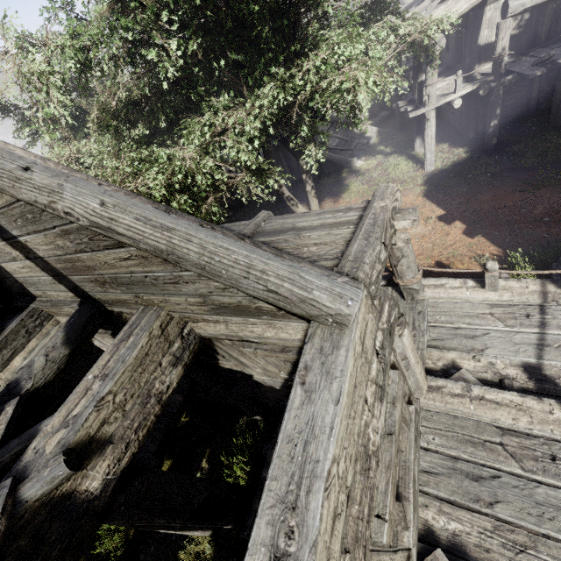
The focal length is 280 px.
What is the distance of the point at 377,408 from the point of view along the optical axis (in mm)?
2191

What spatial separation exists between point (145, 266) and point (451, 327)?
5187 millimetres

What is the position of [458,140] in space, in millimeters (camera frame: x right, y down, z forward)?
(9052, -7095, 14234)

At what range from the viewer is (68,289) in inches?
176

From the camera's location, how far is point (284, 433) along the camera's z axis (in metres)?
1.91

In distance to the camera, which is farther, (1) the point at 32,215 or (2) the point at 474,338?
(2) the point at 474,338

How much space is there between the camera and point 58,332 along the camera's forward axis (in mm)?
4105

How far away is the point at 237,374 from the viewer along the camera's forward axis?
597 cm

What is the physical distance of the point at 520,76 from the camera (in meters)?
10.7

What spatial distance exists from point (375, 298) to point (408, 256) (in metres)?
2.50

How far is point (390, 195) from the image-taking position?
3.81m

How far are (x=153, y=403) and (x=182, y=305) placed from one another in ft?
3.91

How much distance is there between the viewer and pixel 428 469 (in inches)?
150

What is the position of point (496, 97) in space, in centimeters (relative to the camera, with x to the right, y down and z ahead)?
(861, -728, 1118)

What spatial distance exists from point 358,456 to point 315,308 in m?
1.07

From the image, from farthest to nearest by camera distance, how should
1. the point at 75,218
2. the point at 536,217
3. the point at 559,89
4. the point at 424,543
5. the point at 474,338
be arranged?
the point at 559,89 > the point at 536,217 > the point at 474,338 > the point at 424,543 > the point at 75,218

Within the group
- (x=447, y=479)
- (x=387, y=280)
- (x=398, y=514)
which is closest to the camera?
(x=398, y=514)

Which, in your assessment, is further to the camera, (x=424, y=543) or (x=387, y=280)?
(x=387, y=280)

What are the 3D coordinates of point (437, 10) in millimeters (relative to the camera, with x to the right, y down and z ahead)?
(6617, -11373, 11797)

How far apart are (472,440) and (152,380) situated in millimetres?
4289

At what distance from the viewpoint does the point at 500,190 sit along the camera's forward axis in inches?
411

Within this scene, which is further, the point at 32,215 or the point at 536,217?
the point at 536,217

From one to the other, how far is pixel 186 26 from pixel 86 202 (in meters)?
6.74
